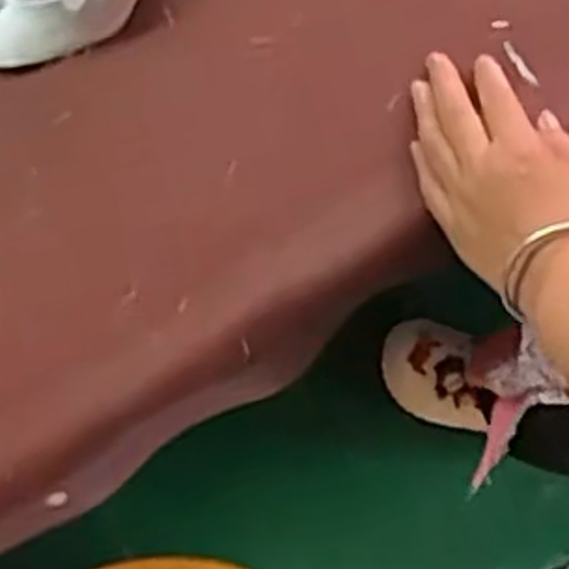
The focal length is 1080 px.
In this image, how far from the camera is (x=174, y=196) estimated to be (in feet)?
2.054

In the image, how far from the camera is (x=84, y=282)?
2.014 ft

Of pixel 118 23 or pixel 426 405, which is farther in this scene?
pixel 426 405

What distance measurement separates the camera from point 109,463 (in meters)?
0.634

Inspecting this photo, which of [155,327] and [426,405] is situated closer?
[155,327]

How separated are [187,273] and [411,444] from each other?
0.762m

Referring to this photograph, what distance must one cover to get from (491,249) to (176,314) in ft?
0.579

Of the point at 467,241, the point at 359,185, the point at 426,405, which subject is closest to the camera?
the point at 467,241

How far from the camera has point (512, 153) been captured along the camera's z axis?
1.835 ft

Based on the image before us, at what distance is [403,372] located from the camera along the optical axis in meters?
1.289

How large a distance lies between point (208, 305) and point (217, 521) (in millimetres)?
729

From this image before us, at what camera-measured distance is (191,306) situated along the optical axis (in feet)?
1.993

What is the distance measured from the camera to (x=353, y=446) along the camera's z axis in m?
1.316

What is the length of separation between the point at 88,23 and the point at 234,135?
106 mm

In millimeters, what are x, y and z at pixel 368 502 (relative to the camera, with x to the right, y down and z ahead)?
(100, 256, 1314)

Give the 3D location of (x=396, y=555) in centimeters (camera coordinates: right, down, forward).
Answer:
(13.1, 31.4, 130.3)

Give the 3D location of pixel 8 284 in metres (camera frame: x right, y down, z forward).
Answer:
(-0.155, -0.001, 0.619)

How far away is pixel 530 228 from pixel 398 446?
815mm

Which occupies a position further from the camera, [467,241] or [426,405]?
[426,405]

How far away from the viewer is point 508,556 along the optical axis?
4.268 feet

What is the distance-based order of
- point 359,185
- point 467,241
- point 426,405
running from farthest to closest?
point 426,405, point 359,185, point 467,241

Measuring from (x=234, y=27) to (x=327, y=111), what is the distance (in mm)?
78

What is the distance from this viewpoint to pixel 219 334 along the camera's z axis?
1.999ft
